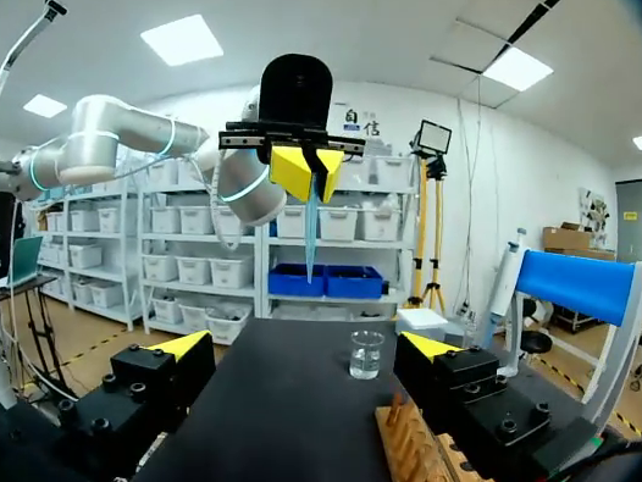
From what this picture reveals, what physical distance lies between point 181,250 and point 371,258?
1.923 m

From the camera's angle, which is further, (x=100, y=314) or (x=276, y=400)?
(x=100, y=314)

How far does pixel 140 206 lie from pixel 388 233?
83.93 inches

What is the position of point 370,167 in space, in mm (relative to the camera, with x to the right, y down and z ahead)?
(385, -565, 1915)

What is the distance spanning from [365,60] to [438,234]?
5.698 ft

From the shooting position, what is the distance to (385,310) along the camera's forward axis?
230.0 centimetres

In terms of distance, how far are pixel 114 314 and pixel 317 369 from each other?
8.591 ft

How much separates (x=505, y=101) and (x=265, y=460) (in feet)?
11.634

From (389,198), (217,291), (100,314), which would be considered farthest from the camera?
(100,314)

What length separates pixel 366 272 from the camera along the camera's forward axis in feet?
7.277

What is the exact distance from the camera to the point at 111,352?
145.0 centimetres

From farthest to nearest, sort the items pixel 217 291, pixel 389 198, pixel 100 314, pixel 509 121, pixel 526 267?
pixel 509 121 > pixel 100 314 > pixel 217 291 > pixel 389 198 > pixel 526 267

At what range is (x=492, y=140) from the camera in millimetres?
2384

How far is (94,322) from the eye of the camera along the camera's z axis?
1844 millimetres

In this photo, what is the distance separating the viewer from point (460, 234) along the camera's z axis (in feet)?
7.927

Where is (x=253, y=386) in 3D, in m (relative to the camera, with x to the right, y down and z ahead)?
(-0.122, 0.267, 0.408)

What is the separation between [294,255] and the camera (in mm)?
2436

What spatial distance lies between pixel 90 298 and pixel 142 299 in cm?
96.6

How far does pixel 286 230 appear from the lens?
73.40 inches

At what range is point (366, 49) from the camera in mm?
1800

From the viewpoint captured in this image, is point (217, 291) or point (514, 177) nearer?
point (217, 291)

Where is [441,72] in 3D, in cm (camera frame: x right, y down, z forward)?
(121.9, -166.8, 195.4)

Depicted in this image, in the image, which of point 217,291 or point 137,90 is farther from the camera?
point 137,90
